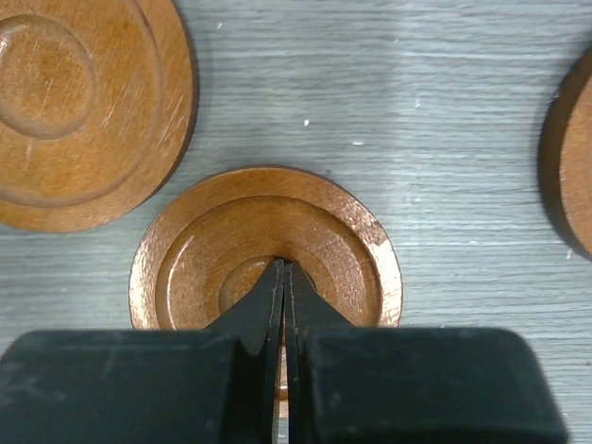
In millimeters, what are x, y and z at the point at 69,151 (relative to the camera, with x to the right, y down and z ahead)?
(-82, -25, 132)

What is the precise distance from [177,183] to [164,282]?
4.0cm

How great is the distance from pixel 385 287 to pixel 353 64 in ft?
0.283

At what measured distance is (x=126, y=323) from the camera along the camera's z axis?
15.8 centimetres

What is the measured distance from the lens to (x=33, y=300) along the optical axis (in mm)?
154

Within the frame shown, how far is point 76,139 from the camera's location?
0.431 feet

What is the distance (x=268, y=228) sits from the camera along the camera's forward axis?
145 millimetres

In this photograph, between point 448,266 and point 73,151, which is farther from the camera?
point 448,266

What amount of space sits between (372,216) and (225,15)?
0.090 metres

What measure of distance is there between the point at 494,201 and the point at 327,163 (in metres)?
0.071

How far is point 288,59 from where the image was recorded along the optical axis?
135 mm

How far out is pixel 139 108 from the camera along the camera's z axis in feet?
0.423

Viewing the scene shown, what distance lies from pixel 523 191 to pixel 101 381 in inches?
6.50

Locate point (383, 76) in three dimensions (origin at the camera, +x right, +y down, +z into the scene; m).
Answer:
(0.033, -0.054, 0.138)

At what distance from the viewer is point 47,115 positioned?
13.0 cm

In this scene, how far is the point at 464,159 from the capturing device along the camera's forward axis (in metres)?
0.147

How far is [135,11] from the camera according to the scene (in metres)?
0.121

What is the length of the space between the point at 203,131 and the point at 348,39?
63 mm

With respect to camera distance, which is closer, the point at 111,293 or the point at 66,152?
the point at 66,152

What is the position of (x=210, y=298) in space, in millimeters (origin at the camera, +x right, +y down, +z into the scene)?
(-35, 31, 150)
